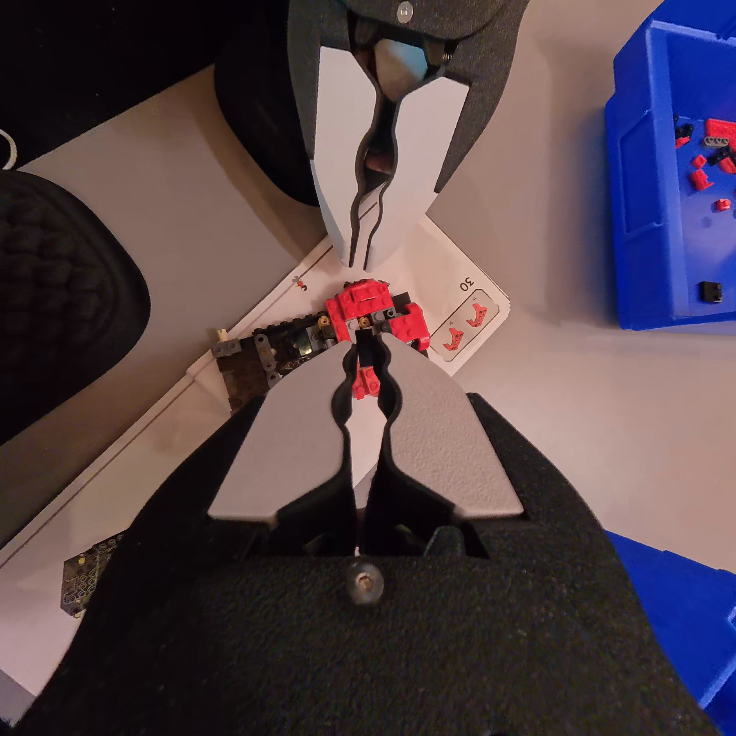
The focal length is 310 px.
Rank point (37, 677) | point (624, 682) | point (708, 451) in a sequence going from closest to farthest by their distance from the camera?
point (624, 682)
point (37, 677)
point (708, 451)

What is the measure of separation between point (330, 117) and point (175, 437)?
19.4 centimetres

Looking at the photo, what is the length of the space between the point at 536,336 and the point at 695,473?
0.580 ft

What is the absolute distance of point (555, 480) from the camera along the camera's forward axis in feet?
0.228

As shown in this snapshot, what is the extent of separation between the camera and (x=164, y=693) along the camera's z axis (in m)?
0.040

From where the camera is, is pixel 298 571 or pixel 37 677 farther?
pixel 37 677

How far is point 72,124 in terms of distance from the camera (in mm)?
189

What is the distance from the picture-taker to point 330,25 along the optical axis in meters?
0.125

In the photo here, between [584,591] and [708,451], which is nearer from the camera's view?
[584,591]

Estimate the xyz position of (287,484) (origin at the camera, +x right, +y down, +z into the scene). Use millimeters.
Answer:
(-18, 25, 69)

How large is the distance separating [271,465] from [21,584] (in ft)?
0.747

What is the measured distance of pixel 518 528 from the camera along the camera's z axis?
6.1 centimetres

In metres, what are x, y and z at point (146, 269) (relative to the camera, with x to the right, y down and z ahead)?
(-0.139, -0.062, 0.199)

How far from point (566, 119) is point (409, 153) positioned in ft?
0.654

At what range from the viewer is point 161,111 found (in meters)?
0.203

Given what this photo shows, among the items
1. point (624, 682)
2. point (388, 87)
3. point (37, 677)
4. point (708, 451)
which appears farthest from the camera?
point (708, 451)

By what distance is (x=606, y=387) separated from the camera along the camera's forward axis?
24.5 centimetres

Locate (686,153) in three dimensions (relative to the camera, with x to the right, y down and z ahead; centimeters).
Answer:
(26.4, -17.8, 25.8)

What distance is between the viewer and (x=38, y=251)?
0.173 meters

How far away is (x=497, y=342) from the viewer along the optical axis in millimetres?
233

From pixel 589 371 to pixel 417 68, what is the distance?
8.99 inches

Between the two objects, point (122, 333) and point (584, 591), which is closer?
point (584, 591)

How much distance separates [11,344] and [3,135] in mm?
116
